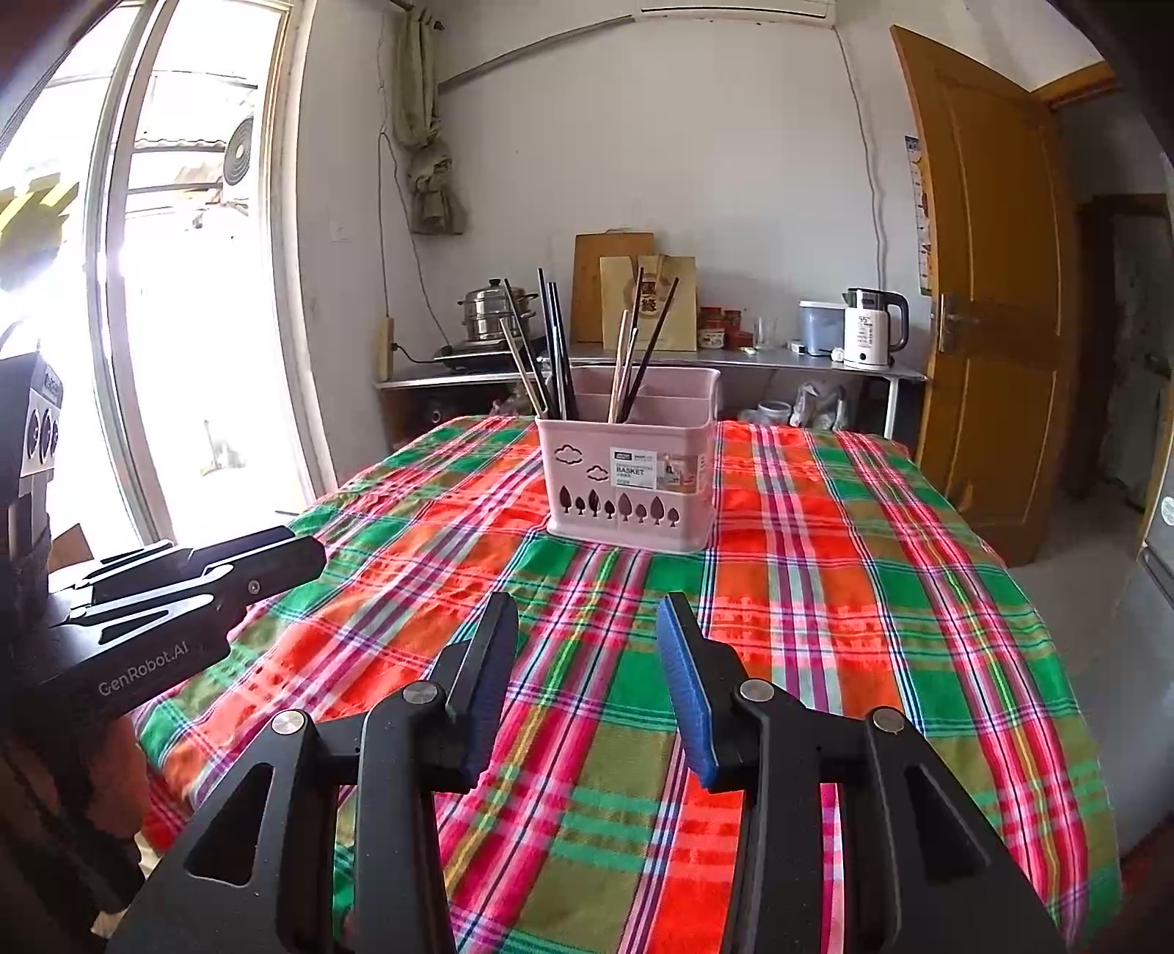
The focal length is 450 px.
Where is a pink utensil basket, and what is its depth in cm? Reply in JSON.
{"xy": [637, 481], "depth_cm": 36.4}
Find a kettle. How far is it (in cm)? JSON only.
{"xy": [866, 316], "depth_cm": 102.4}
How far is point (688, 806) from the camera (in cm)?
17.1
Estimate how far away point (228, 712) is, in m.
0.207
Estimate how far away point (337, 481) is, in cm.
140.9
